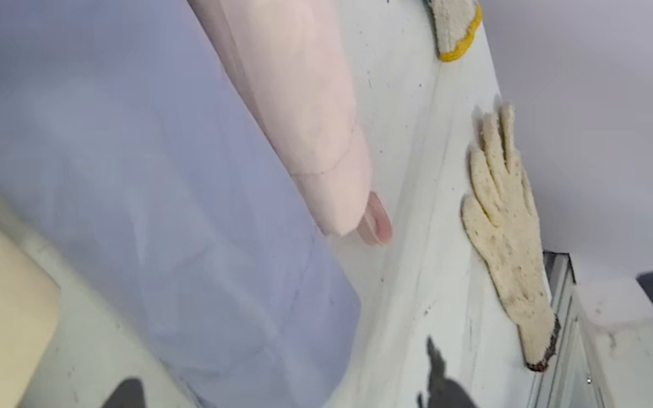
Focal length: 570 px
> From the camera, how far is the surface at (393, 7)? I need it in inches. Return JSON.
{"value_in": 13.5}
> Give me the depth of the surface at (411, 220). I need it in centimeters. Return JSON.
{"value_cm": 36.5}
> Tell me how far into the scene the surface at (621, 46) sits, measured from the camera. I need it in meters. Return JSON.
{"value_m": 0.504}
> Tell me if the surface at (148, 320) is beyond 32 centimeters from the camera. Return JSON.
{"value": false}
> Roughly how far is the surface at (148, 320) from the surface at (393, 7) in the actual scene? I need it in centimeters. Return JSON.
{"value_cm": 24.2}
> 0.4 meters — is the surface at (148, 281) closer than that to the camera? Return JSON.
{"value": true}
